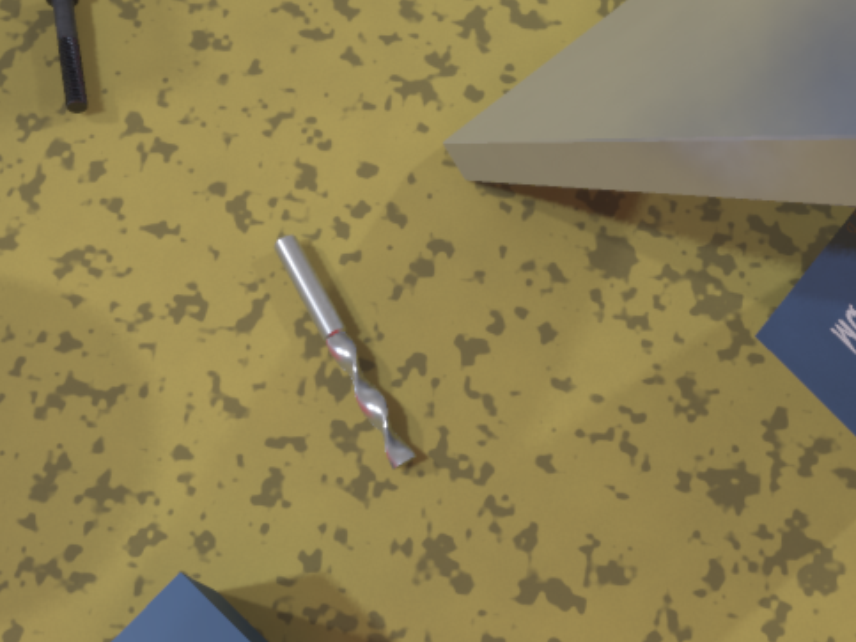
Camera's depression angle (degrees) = 69
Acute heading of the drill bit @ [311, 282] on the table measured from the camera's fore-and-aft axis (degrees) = 24
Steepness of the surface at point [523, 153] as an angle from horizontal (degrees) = 90
